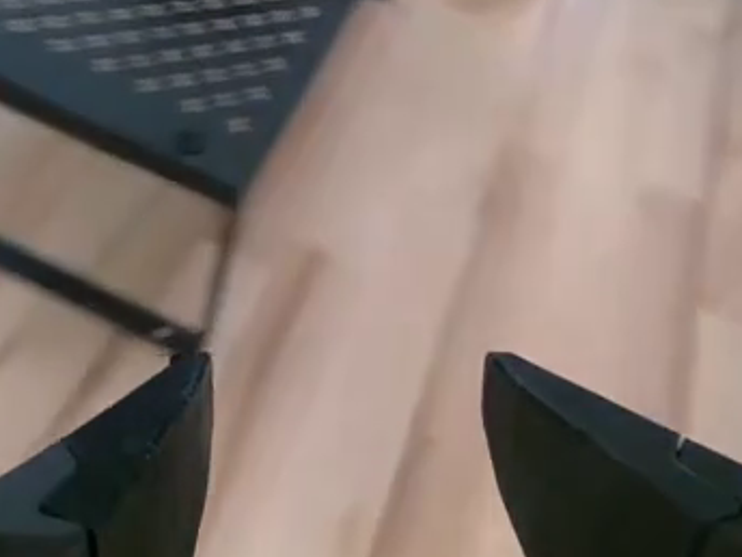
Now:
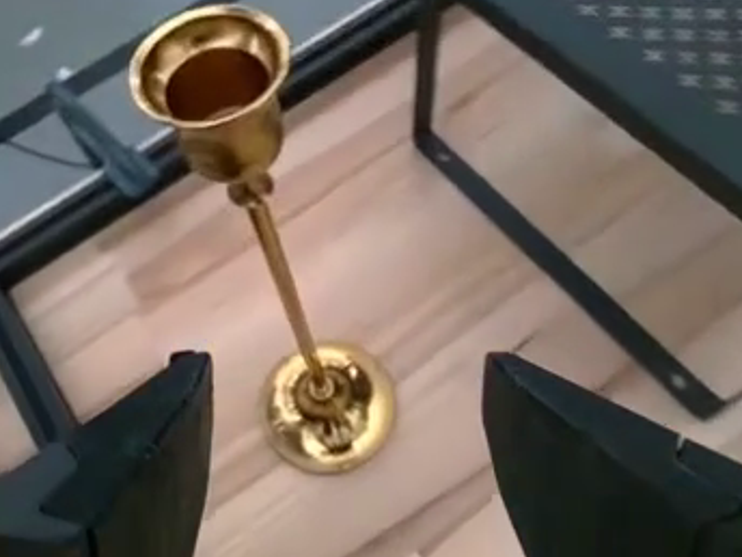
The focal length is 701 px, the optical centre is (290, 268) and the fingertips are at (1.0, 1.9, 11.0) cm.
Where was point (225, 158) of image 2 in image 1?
out of view
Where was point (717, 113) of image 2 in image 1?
[52, 52]
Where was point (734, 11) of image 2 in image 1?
out of view
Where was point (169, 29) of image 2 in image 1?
out of view
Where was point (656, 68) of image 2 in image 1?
out of view
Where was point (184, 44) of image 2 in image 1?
out of view
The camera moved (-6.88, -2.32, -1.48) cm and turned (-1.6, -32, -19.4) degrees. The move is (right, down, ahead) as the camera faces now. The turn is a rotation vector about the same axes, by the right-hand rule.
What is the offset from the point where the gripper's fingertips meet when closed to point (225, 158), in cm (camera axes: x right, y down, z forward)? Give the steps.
Same point in image 1: out of view, so can't triangulate
Depth by eye ≈ 14.7 cm
Right of the camera = (x − centre x) × depth / focal length = (225 − 290) × 14.7 / 701 = -1.4 cm
Down from the camera = (y − centre y) × depth / focal length = (158 − 268) × 14.7 / 701 = -2.3 cm
Offset = (right, down, depth) − fingertips = (-1.4, -2.3, 14.7) − (1.0, 1.9, 11.0) = (-2.4, -4.2, 3.7) cm
Between the fingers? no
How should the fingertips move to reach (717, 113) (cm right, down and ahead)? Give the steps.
Same point in image 1: (52, 52)
Lens distortion: small
Without the rotation = (52, 52) rotated by (1.6, 32, 19.4) degrees = (538, 30)
Shift in x = 538 − 717 = -179 px
Pixels from centre = 538 − 290 = 248 px
Depth = (focal length × move right − pixels from centre × move ahead) / shift = (701 × (-6.88) − 248 × (-1.48)) / (-179) = (-4822.88 − (-367.04)) / (-179) = -4455.84 / (-179) = 24.9 cm
Right of the camera ≈ 15.3 cm
Down from the camera ≈ -5.6 cm
Offset = (right, down, depth) − fingertips = (15.3, -5.6, 24.9) − (1.0, 1.9, 11.0) = (14.3, -7.5, 13.9) cm
Between the fingers? no
